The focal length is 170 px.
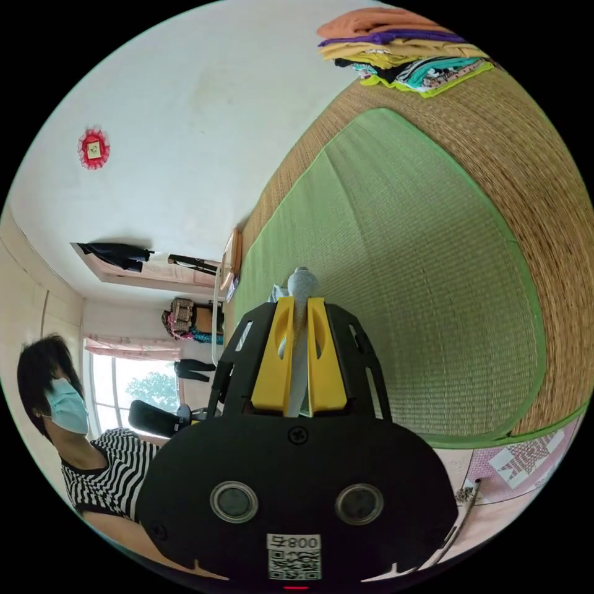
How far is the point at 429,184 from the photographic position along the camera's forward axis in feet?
0.728

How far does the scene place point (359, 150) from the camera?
358 mm

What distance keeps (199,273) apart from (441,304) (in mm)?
2609

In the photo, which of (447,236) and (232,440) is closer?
(232,440)

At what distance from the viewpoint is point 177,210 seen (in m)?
1.017

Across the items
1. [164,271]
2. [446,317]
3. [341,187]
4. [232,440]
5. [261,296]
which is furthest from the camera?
[164,271]

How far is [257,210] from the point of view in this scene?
1.054 metres

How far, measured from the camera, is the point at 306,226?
55.7cm

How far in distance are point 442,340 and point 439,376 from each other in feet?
0.182

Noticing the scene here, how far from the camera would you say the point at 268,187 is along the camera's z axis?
932mm

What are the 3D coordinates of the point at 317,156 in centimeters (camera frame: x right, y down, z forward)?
(6.8, -55.8, 52.4)

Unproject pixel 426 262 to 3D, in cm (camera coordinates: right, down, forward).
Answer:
(20.8, -6.7, 23.7)

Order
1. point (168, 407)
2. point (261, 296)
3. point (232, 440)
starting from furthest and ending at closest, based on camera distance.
point (168, 407) → point (261, 296) → point (232, 440)

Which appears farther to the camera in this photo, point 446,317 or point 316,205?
point 316,205

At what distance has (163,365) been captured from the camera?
310.2cm

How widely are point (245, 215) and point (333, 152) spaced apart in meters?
0.945

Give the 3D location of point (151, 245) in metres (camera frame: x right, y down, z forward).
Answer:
(-1.503, -0.575, 1.327)

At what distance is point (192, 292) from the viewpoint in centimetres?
264.4

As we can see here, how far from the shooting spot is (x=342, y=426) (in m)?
0.047

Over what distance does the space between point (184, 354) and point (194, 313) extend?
114.9cm

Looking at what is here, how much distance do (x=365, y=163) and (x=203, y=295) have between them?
307.7 centimetres

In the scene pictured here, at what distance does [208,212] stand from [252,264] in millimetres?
619

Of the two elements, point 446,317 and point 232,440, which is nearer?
point 232,440
